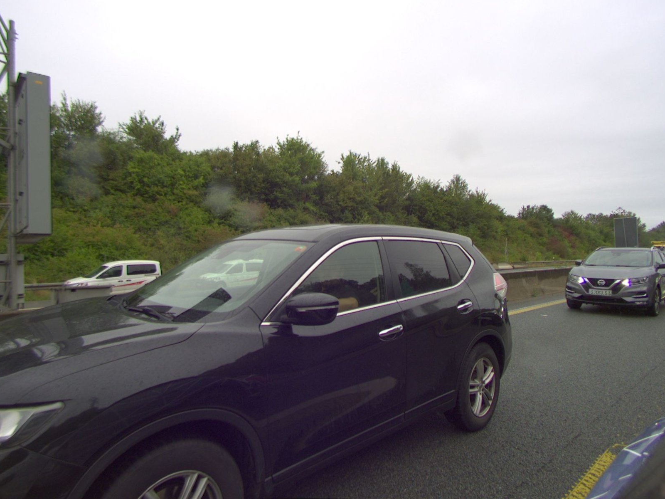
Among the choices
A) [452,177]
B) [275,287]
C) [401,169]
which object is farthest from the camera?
[452,177]

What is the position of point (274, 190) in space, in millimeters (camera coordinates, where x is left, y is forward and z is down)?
(5498, 38644, -5368)

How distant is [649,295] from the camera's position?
31.9ft

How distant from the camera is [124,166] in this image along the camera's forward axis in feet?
109

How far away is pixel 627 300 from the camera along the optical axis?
9740 millimetres

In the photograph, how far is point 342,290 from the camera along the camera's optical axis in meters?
4.40

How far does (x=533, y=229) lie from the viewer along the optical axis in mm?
82782

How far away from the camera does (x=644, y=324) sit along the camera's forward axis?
8523 millimetres

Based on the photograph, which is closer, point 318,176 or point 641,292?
point 641,292

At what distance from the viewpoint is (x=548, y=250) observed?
77253 millimetres

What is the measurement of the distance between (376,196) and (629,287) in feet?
128

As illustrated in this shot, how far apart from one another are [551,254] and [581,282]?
6920 centimetres

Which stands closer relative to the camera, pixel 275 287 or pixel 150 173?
pixel 275 287

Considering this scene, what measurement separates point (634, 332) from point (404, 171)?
5235 cm

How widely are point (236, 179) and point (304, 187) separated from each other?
744cm

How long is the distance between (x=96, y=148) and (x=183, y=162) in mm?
6823

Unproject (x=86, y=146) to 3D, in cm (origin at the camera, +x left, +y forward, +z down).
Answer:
(1899, 3058, -768)

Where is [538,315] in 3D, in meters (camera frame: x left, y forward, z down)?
(-4.56, 9.53, 1.41)

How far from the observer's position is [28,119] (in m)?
5.09

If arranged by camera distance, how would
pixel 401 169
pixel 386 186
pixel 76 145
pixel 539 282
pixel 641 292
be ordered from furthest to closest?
pixel 401 169
pixel 386 186
pixel 76 145
pixel 539 282
pixel 641 292

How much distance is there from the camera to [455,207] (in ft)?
195

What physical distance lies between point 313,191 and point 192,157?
15.2 meters

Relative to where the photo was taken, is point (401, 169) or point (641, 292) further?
point (401, 169)
